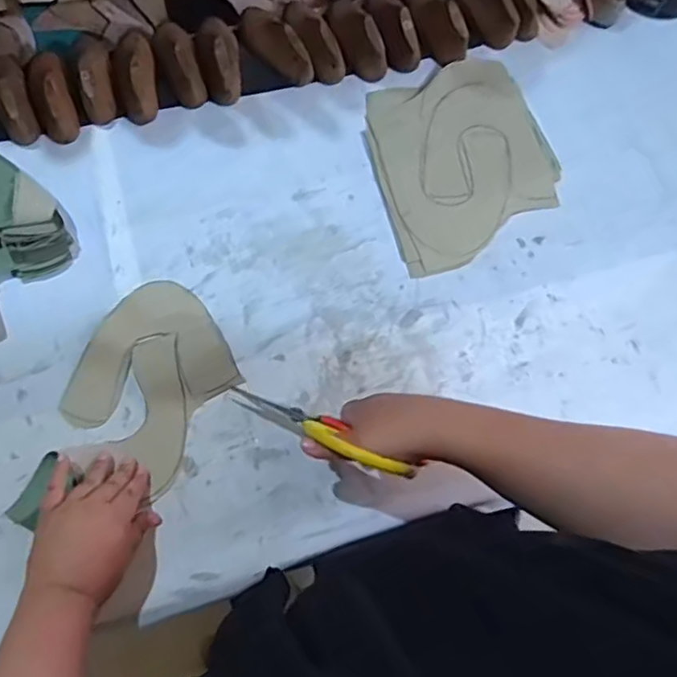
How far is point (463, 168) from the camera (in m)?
0.750
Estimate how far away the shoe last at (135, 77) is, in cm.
77.6
